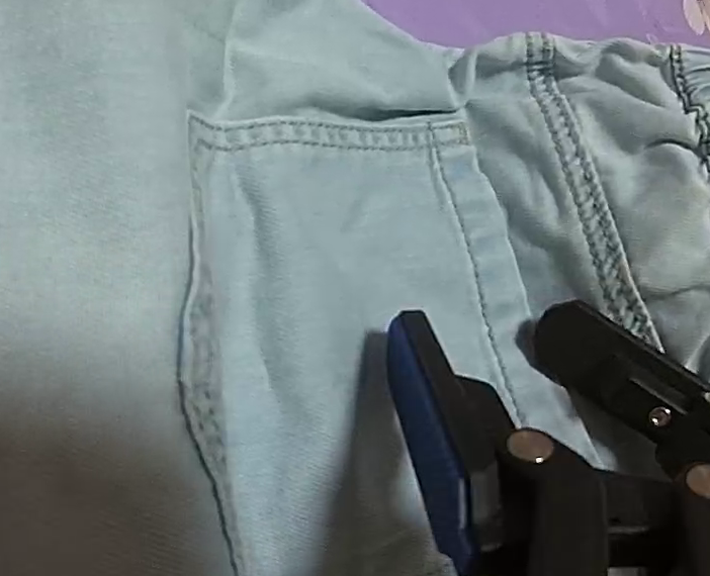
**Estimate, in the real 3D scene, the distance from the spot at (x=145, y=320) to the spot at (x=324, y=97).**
71 millimeters

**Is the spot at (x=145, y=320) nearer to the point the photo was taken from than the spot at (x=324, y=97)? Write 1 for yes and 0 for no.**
1

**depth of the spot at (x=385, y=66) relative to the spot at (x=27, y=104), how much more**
64 millimeters

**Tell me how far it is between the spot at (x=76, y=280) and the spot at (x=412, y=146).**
92 millimeters

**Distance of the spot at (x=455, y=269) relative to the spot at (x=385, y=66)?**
51 millimeters

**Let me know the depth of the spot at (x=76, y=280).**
78 millimeters

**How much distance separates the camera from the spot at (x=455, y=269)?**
143 millimeters

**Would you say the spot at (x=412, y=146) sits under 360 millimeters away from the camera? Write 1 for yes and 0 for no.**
1

